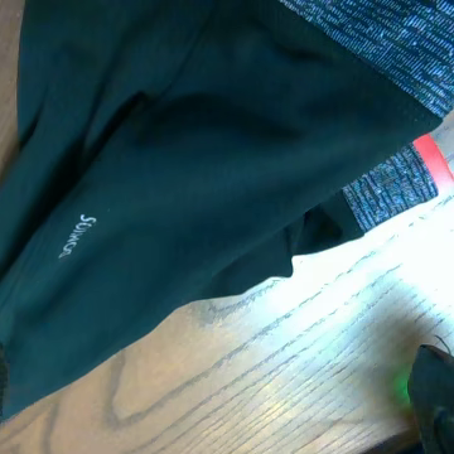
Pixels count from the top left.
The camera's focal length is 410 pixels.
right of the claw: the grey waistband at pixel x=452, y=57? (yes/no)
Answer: yes
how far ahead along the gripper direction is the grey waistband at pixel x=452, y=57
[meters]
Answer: 0.061 m
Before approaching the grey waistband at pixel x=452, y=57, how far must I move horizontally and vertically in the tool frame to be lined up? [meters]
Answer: right: 0.073 m, up: 0.066 m
